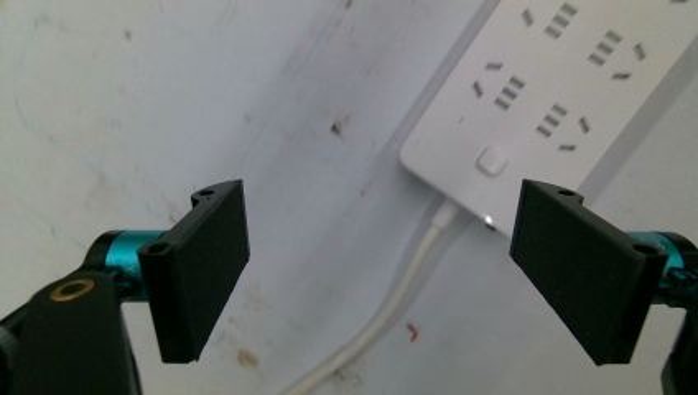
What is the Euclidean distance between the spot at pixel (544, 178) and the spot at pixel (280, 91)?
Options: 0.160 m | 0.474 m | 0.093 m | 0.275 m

0.160 m

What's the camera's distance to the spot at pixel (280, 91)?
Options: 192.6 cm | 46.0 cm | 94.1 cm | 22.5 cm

22.5 cm

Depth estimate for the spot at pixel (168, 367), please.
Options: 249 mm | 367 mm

249 mm

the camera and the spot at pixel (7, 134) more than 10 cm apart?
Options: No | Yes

Yes

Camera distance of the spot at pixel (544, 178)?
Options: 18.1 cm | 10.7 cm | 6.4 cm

18.1 cm

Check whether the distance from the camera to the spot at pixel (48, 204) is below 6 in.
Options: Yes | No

No

